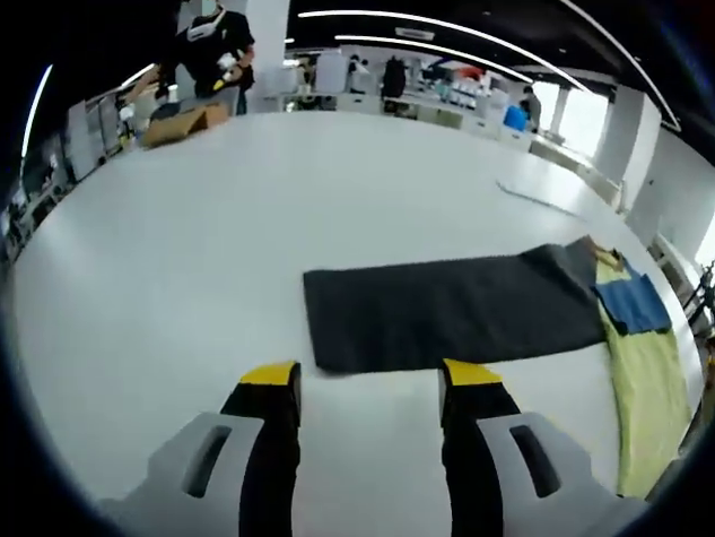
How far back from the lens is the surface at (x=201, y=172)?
362 millimetres

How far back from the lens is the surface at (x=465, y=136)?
731 millimetres

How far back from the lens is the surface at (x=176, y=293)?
171 millimetres

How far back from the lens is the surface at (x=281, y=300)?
179 millimetres

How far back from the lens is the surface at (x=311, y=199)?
288 millimetres

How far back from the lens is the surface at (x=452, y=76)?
4011 millimetres

